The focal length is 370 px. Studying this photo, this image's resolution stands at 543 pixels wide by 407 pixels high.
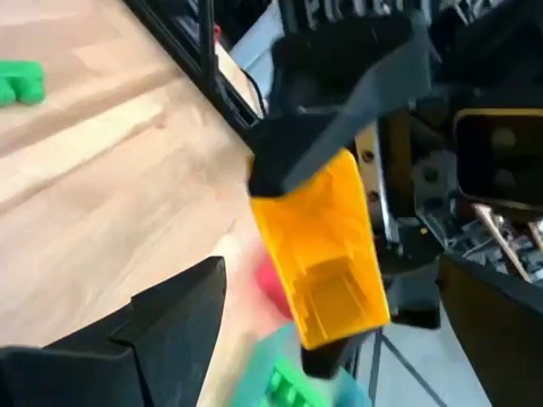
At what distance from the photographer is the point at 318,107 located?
0.128m

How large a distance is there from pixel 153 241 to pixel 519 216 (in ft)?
1.334

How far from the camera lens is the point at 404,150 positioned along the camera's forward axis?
0.164 metres

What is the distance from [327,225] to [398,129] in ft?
0.239

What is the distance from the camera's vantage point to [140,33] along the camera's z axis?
25.02 inches

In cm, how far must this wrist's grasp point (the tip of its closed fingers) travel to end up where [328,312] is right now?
2.0

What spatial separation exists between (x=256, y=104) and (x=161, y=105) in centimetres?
24.7

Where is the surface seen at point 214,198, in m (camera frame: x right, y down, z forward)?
(-0.089, -0.008, 0.582)

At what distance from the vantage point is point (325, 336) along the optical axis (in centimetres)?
11.8

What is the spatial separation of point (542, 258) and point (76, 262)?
392.4 cm

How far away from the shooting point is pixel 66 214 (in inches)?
16.00

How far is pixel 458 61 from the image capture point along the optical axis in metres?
0.188

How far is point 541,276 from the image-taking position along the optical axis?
3.188 metres

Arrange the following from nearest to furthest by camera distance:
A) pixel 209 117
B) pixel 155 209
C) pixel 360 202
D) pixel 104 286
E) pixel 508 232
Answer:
pixel 360 202 < pixel 104 286 < pixel 155 209 < pixel 209 117 < pixel 508 232

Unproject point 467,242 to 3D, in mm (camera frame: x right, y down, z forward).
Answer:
(2319, 461, 4144)

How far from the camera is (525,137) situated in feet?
0.475

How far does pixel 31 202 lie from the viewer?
1.267 ft

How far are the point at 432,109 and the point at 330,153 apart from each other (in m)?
0.083

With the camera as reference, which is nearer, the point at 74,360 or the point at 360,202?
the point at 74,360

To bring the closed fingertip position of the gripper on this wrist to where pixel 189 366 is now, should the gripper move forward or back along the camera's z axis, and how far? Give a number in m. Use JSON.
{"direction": "back", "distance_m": 0.026}

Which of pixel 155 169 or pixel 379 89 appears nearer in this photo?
pixel 379 89

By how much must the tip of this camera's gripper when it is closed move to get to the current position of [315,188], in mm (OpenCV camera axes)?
(-5, -23, 2)

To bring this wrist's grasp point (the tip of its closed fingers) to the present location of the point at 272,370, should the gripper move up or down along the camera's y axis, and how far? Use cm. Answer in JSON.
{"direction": "down", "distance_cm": 17.6}

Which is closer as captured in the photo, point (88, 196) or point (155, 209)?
point (88, 196)

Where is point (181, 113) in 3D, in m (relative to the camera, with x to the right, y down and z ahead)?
(-0.148, -0.150, 0.618)

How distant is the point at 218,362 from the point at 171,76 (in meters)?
0.471

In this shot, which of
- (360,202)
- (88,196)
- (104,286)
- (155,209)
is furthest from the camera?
(155,209)
